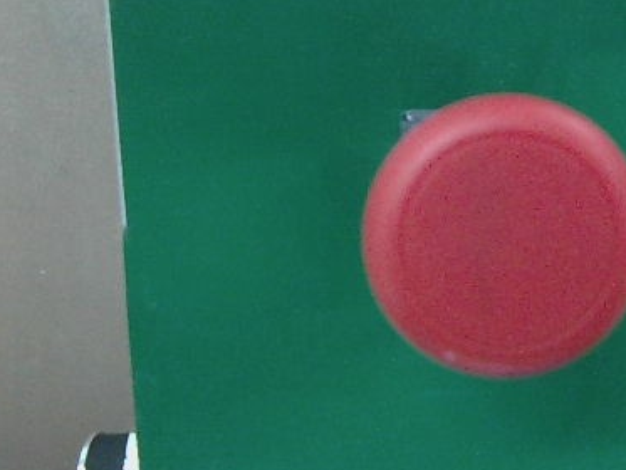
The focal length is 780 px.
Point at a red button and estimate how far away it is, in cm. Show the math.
Pixel: (509, 220)
Edge pixels: (505, 94), (505, 376)
Span in the image = 376 - 94 = 282 px
Real span ≈ 5.0 cm
Distance from the camera = focal length × real span / span in the image = 780 × 5.0 / 282 = 13.8 cm
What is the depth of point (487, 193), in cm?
13.5
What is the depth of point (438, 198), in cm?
13.6
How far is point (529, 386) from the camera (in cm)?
17.9
